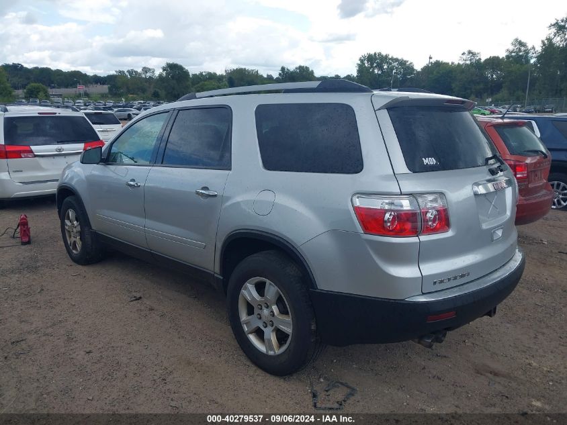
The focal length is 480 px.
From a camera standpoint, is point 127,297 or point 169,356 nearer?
point 169,356

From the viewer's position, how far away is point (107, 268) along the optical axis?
5.50 meters

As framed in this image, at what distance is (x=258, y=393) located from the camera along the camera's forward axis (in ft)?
10.2

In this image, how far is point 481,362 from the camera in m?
3.50

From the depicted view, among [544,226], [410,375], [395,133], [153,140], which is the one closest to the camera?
[395,133]

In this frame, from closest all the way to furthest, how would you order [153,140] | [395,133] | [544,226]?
[395,133] < [153,140] < [544,226]

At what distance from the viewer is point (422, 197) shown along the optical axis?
2671mm

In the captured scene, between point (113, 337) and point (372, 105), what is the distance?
8.88 feet

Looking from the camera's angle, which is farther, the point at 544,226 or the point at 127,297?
the point at 544,226

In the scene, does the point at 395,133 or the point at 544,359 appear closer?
the point at 395,133

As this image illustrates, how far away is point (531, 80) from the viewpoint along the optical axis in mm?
68285

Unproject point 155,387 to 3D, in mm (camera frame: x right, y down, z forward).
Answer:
(-851, 1161, 3163)

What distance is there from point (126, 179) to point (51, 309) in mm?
1374

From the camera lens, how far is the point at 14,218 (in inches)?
314

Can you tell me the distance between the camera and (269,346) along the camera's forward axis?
3.23 metres

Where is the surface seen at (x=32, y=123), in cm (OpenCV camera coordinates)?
(-432, -154, 818)

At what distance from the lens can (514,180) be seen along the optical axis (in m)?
3.64

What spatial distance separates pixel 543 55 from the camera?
60.8 m

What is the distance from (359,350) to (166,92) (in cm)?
6871

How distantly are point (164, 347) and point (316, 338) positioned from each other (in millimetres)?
1356

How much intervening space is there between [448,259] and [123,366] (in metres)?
2.35

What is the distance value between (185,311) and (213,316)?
29cm

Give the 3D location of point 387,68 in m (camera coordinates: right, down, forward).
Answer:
(14.35, -19.75, 65.30)
